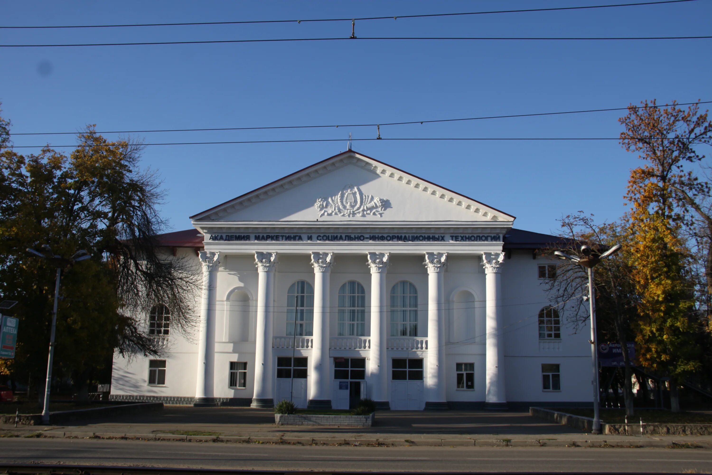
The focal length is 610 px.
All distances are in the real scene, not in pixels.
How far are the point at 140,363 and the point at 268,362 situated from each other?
887 centimetres

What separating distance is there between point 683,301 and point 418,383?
15.2m

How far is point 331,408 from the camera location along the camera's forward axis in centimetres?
3431

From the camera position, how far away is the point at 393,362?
35906 mm

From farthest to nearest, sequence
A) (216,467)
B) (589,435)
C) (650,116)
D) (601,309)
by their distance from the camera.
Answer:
(601,309)
(650,116)
(589,435)
(216,467)

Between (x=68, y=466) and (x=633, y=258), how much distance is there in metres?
23.2

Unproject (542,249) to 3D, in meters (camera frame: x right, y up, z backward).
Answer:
(10.55, -0.66, -34.19)

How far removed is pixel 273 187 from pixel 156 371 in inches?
533

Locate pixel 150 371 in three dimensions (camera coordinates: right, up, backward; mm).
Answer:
(-12684, -8297, -37438)

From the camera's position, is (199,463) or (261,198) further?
(261,198)

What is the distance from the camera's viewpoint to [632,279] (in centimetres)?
2677

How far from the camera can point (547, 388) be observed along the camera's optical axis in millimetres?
36594

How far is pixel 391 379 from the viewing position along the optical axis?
3550 cm

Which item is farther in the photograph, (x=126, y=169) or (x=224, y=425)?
(x=126, y=169)

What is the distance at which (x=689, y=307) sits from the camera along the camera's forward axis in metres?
27.9

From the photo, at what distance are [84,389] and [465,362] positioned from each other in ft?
69.0

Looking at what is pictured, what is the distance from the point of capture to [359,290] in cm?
3728

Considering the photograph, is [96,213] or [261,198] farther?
[261,198]

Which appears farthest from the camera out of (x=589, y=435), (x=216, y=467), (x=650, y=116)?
(x=650, y=116)

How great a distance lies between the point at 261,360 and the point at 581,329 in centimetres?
1917

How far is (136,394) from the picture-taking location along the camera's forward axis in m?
37.2

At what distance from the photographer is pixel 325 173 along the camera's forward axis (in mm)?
36375

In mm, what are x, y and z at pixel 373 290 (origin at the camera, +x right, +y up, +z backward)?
(1012, -3093, -35625)
